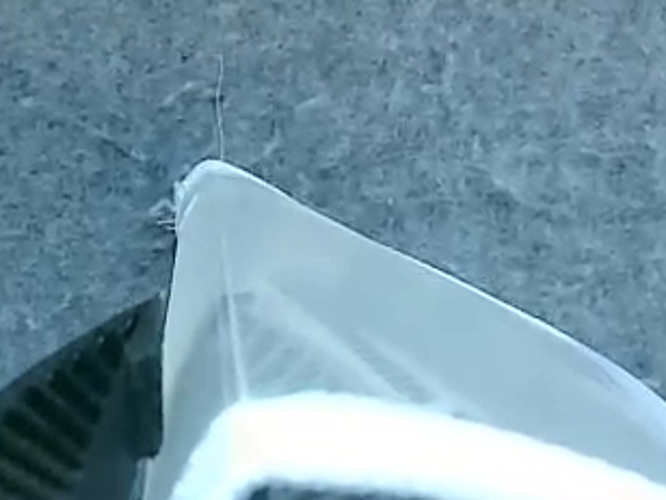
What distance separates the point at <180, 96> from the camera?
a. 16 cm b. 26 cm c. 6 cm d. 10 cm
b. 26 cm
What distance separates the point at <584, 111> from the camera?
a. 76 cm b. 125 cm c. 28 cm d. 46 cm
c. 28 cm
What distance separates the point at <24, 252> from the camera?
a. 6 cm b. 13 cm c. 26 cm
c. 26 cm
